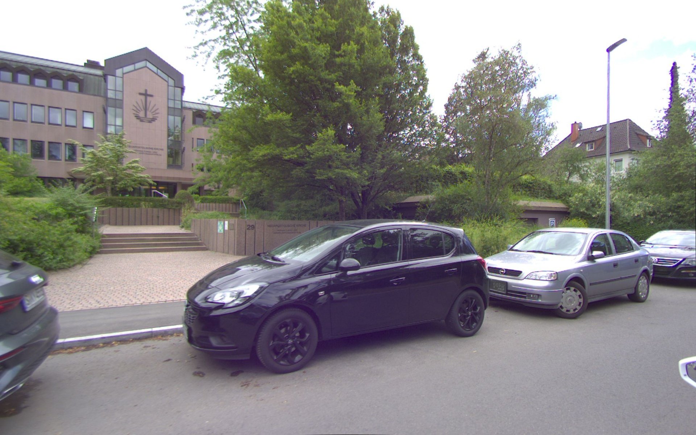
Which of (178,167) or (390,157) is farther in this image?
(178,167)

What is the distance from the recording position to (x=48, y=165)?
1494 inches

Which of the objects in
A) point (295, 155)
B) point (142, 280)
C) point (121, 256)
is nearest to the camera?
point (142, 280)

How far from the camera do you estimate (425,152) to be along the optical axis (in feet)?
61.5

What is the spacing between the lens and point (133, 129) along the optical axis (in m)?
39.3

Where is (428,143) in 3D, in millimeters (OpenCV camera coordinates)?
(4172, -3986, 19210)

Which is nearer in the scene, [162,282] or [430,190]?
[162,282]

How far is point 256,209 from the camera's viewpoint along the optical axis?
23.7 meters

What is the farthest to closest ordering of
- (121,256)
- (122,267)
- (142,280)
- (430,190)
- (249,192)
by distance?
(249,192)
(430,190)
(121,256)
(122,267)
(142,280)

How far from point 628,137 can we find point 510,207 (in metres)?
30.2

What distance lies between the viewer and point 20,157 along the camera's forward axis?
108 feet

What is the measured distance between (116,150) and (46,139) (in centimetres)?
2807

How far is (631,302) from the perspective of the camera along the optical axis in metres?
6.70

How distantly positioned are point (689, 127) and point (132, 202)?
38530 millimetres

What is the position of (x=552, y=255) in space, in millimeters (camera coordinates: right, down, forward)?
(3453, 582, 6106)

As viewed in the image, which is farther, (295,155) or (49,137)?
(49,137)

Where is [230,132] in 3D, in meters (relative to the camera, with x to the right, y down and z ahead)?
(-4.69, -3.28, 13.91)

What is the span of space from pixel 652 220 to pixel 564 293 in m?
25.4

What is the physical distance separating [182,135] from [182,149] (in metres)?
1.65

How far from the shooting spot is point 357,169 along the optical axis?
48.6 feet

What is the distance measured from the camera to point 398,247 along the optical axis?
14.0 feet

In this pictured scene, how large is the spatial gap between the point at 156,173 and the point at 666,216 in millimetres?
44986

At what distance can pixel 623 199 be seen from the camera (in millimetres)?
27967
